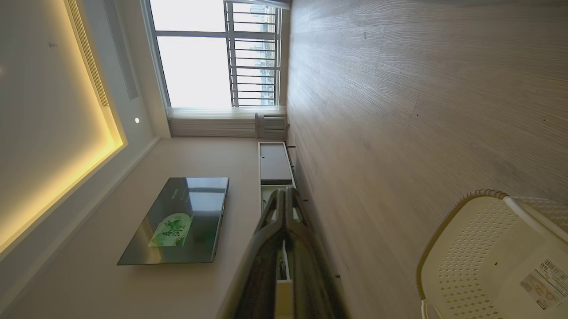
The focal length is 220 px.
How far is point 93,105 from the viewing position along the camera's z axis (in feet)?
8.778

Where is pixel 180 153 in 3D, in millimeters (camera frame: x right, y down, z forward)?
(-1619, -93, 3432)

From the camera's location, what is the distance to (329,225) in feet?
5.206

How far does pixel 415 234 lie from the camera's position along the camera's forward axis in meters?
0.705

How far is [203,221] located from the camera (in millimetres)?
2082

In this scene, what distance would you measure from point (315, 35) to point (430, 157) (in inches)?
61.30

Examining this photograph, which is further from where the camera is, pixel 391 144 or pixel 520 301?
pixel 391 144

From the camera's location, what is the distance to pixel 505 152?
422 millimetres

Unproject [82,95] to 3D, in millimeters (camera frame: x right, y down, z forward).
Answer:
(-2415, -761, 2549)

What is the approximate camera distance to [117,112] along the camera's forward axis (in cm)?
291.9

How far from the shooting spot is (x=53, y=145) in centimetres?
210.2

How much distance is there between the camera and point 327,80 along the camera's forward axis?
5.078 ft

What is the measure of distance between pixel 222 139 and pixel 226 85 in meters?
1.018

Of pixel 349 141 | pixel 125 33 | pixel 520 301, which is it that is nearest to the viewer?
pixel 520 301

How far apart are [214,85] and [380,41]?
363.1 centimetres

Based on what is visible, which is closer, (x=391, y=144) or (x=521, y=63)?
(x=521, y=63)

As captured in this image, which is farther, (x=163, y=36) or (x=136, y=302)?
(x=163, y=36)

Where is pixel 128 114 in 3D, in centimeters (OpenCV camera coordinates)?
(-235.6, -68.3, 327.4)

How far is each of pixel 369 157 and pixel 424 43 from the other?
485 mm

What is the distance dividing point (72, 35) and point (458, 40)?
3.721 metres

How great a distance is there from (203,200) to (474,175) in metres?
2.296

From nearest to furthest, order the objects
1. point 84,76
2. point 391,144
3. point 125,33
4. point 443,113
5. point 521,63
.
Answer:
point 521,63, point 443,113, point 391,144, point 84,76, point 125,33

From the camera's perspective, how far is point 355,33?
108.4 cm
